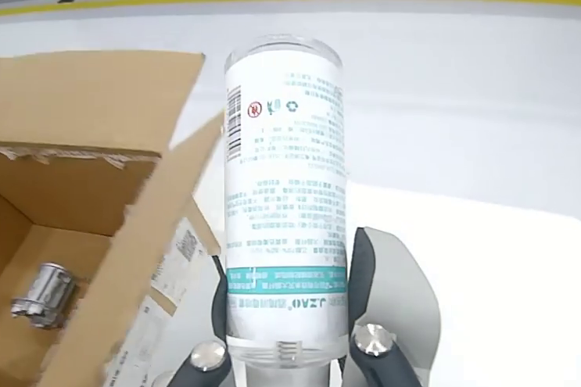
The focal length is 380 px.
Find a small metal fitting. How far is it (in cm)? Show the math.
Position in the image: (43, 294)
Edges: (31, 325), (60, 266)
Span in pixels = sqrt((60 - 31)^2 + (325 - 266)^2) = 66 px
Actual span ≈ 6.9 cm
Distance from the camera = focal length * actual span / span in pixels = 380 * 6.9 / 66 = 39.7 cm
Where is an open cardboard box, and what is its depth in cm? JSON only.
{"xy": [72, 103], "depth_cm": 37.0}
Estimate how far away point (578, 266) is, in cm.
39.0
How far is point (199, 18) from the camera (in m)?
1.958
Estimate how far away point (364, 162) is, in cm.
133.7
